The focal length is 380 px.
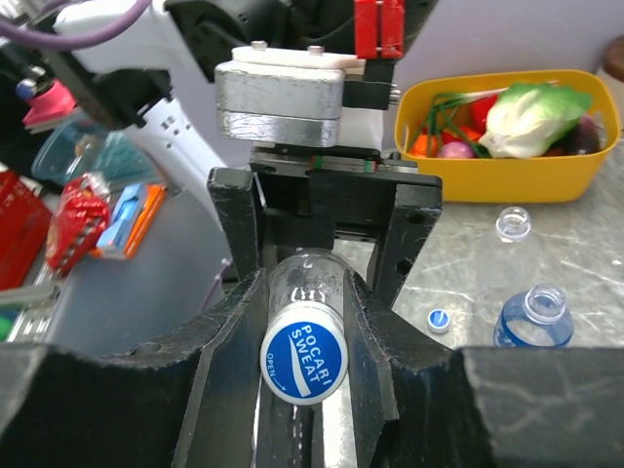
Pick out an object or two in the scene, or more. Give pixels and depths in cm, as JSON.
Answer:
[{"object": "open blue-labelled bottle", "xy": [531, 316], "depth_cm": 33.7}, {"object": "loose blue cap", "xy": [438, 319], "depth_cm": 53.3}]

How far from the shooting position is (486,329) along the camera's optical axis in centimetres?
52.4

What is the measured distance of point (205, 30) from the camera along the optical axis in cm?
22.7

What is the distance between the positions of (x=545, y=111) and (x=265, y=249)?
0.491 m

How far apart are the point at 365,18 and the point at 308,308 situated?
0.302ft

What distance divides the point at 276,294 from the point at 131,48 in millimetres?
284

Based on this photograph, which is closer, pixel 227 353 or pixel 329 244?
pixel 227 353

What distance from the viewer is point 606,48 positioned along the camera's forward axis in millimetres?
666

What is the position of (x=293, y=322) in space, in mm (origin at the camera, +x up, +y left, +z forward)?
(-27, 8, 116)

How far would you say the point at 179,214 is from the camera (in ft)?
2.674

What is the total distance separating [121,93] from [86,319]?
482 millimetres

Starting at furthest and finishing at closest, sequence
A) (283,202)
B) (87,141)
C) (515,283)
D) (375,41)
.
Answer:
(87,141)
(515,283)
(283,202)
(375,41)

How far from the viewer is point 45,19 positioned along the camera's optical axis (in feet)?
1.115

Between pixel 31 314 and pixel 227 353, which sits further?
pixel 31 314

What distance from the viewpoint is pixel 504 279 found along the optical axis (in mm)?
429

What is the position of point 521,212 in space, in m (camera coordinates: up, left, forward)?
(0.020, -0.203, 0.384)

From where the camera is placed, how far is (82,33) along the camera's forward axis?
0.319 meters

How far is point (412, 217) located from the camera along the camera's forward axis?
17.4 cm
